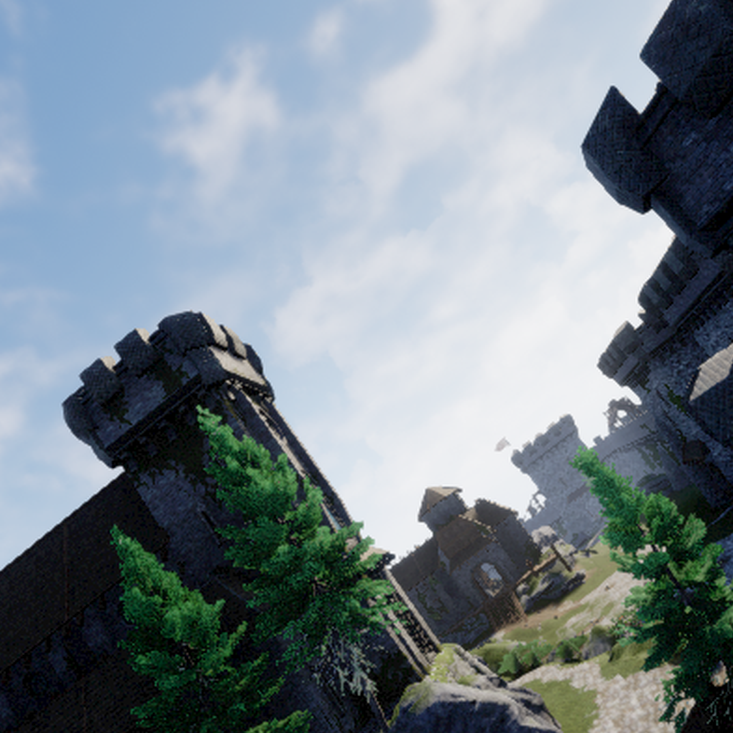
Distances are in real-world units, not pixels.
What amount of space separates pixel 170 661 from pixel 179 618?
1.38m

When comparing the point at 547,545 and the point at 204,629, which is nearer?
the point at 204,629

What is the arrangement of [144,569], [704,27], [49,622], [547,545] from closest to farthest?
1. [704,27]
2. [144,569]
3. [49,622]
4. [547,545]

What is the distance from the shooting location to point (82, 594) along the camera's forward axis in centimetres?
2828

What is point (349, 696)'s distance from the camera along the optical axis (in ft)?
79.2

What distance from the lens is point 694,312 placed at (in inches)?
1303

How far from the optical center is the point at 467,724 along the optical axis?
1849cm

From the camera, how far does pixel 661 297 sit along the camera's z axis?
34.4 m

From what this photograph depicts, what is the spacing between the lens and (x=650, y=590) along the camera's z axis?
18.9 m

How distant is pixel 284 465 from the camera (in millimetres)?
22016

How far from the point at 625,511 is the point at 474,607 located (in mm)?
46343

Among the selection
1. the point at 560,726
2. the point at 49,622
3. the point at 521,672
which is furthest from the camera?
the point at 521,672

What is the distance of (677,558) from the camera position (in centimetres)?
1751

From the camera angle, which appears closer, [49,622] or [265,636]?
[265,636]

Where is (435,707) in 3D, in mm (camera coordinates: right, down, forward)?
(2293, 11455, 18422)

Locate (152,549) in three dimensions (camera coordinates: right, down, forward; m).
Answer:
(-9.78, 8.58, 27.57)

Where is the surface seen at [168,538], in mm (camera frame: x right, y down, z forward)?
(-9061, 8119, 27744)

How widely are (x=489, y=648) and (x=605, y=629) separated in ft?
37.4

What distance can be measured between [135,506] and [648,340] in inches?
1506

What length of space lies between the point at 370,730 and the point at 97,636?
13623 millimetres

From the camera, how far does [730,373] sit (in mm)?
12835

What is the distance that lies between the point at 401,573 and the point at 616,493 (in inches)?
2029

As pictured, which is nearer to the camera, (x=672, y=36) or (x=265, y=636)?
(x=672, y=36)
